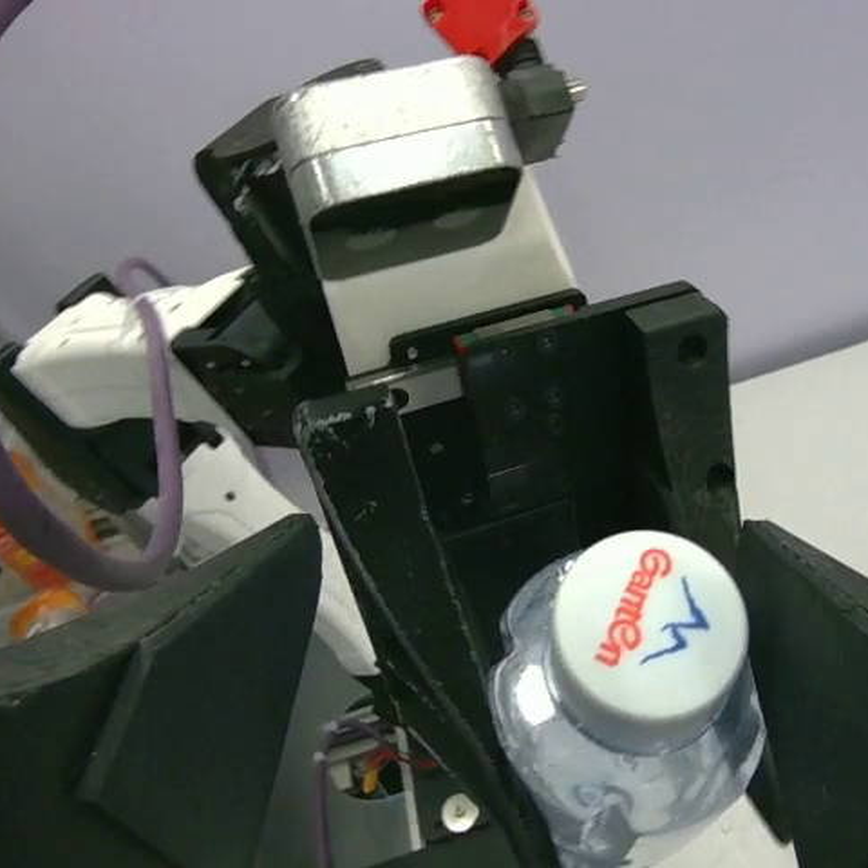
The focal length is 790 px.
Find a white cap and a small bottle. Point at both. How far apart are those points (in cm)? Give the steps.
White cap: pixel (651, 628), depth ≈ 12.5 cm
Small bottle: pixel (630, 727), depth ≈ 12.3 cm
Offset in the image plane ≈ 1.6 cm
Depth offset = 12.5 - 12.3 = 0.2 cm
Total distance = √(offset in the image plane² + depth offset²) = √(1.6² + 0.2²) = 1.6 cm
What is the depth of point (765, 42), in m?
0.642
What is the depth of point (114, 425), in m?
0.460
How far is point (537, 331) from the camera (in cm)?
18.1
